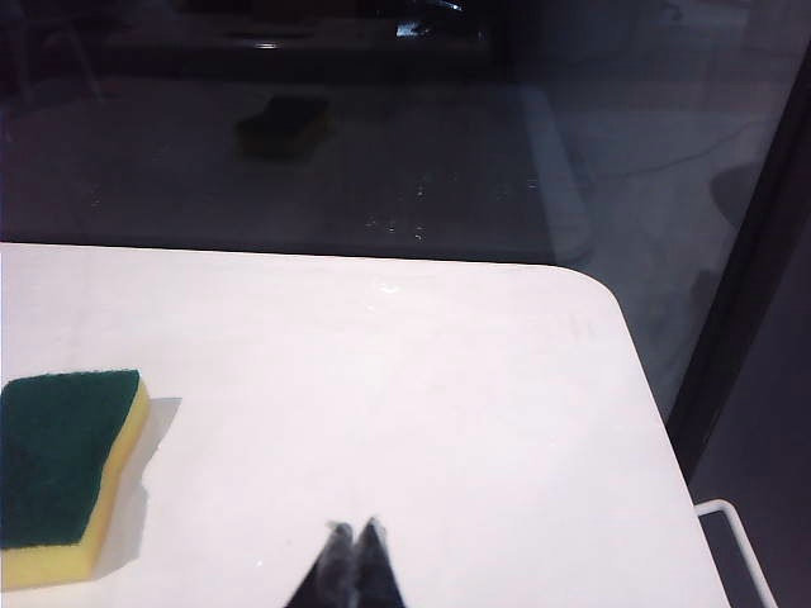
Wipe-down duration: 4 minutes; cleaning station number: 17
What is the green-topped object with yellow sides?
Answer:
A scouring sponge
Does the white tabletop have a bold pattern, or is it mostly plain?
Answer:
It is mostly plain, without any bold pattern.
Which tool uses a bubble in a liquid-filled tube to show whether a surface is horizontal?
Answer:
A spirit level
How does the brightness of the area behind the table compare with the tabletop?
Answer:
The area behind the table is much darker than the brightly lit tabletop.
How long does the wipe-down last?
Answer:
The wipe-down lasts 4 minutes.
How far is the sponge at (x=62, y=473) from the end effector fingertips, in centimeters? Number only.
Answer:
22.9
